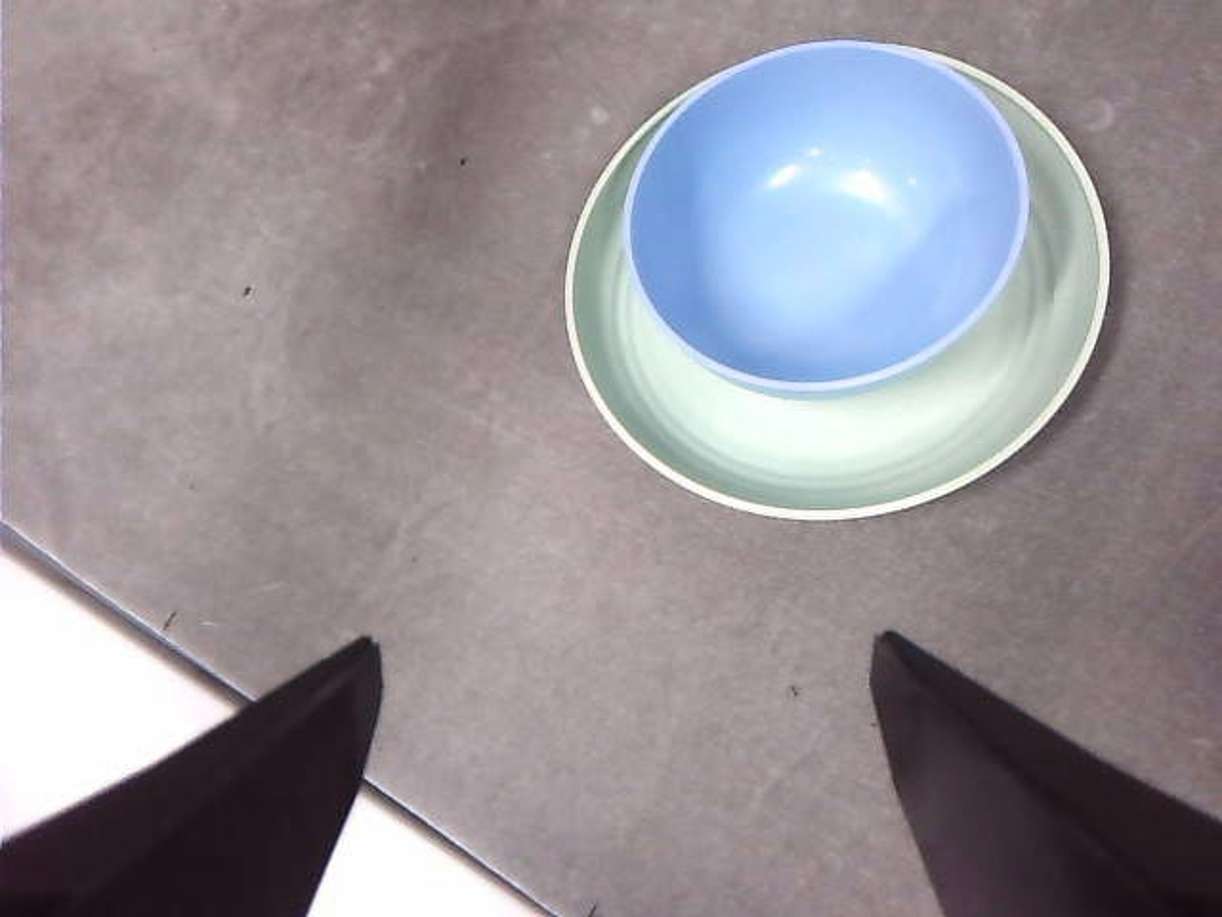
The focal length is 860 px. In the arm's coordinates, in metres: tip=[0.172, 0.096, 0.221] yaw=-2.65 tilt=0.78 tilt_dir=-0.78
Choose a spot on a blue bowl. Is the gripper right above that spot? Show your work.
Blue bowl: pixel (825, 213)
Where the gripper would land: (781, 740)
Offset right in the picture ~ 0.031 m
Offset up in the picture ~ 0.212 m
Picture right, in the arm's axes = (cos(yaw), sin(yaw)) = (cos(-2.65), sin(-2.65)) = (-0.882, -0.472)
Picture up, in the arm's axes = (-sin(yaw), cos(yaw)) = (0.472, -0.882)
Move = offset right * picture right + offset up * picture up = 0.031 * (-0.882, -0.472) + 0.212 * (0.472, -0.882) = (0.073, -0.202) m
New position = tip + move = (0.172, 0.096) + (0.073, -0.202) = (0.245, -0.106) m
Length of the move = sqrt(0.073**2 + (-0.202)**2) = 0.215 m
Lined up (within 0.02 m)? 0.215 >= 0.02, so no
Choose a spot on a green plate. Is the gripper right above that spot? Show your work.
Green plate: pixel (841, 446)
Where the gripper would land: (781, 740)
Offset right in the picture ~ 0.028 m
Offset up in the picture ~ 0.106 m
Picture right, in the arm's axes = (cos(yaw), sin(yaw)) = (cos(-2.65), sin(-2.65)) = (-0.882, -0.472)
Picture up, in the arm's axes = (-sin(yaw), cos(yaw)) = (0.472, -0.882)
Move = offset right * picture right + offset up * picture up = 0.028 * (-0.882, -0.472) + 0.106 * (0.472, -0.882) = (0.025, -0.107) m
New position = tip + move = (0.172, 0.096) + (0.025, -0.107) = (0.197, -0.011) m
Length of the move = sqrt(0.025**2 + (-0.107)**2) = 0.110 m
Lined up (within 0.02 m)? 0.110 >= 0.02, so no
